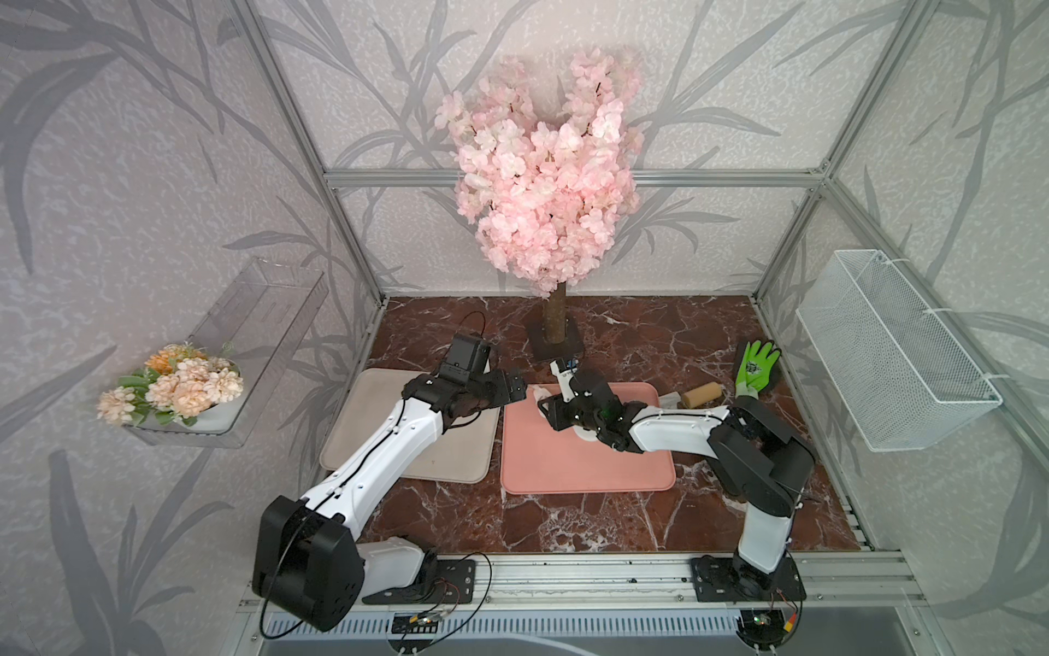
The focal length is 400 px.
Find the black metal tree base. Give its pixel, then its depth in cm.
(571, 345), 111.0 cm
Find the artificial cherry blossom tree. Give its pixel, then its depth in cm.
(548, 224), 67.9 cm
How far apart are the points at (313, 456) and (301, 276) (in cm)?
42.2
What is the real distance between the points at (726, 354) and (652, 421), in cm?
55.5
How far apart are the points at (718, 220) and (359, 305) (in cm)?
104.8
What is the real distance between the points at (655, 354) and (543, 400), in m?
0.384
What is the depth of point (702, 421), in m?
0.560
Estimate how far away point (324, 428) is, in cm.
99.9
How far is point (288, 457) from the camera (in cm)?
86.7
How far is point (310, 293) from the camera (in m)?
0.737
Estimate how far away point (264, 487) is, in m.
0.800
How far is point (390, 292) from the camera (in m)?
1.261
